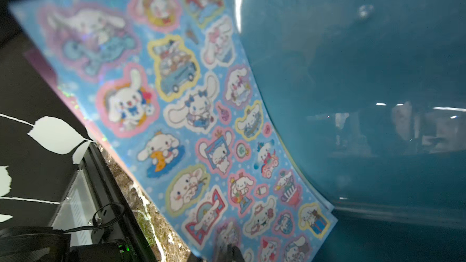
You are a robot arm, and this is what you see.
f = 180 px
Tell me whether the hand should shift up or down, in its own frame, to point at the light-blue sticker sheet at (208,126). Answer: It's up in the gripper's frame.
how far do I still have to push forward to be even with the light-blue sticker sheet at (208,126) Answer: Looks like 1.1 inches.
